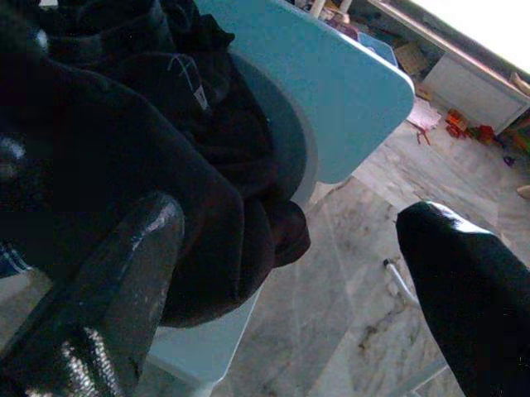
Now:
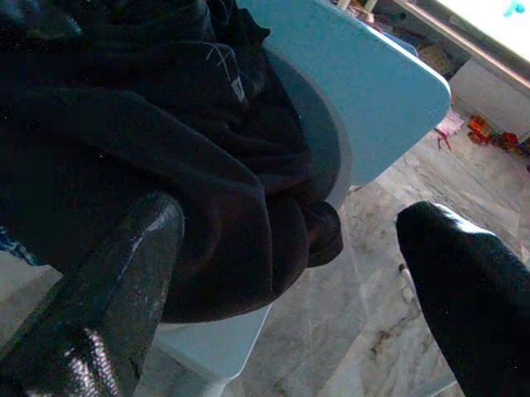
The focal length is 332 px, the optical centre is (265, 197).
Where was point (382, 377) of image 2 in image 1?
[371, 372]
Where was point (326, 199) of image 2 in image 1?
[292, 199]
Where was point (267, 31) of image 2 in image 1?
[232, 35]
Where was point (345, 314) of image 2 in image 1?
[332, 312]
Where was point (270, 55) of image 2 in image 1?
[236, 59]
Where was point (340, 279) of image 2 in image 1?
[326, 278]
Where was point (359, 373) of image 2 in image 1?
[348, 369]
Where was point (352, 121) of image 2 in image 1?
[321, 120]
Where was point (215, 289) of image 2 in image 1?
[171, 294]
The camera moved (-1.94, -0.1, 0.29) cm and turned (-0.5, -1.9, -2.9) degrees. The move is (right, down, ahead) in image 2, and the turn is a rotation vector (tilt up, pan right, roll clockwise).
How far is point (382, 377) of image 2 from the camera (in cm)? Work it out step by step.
In image 1: (371, 372)
Lens distortion: small
With the camera's turn undone = (371, 372) rotated by (0.5, 1.9, 2.9) degrees = (374, 376)
Disparity in x = 374 - 382 = -8 px, too small to triangulate
Estimated depth: about 82.0 cm
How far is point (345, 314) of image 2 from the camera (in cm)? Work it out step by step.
In image 1: (332, 312)
Lens distortion: small
With the camera's turn undone = (332, 312) rotated by (0.5, 1.9, 2.9) degrees = (337, 313)
Disparity in x = 337 - 345 = -8 px, too small to triangulate
Estimated depth: about 88.4 cm
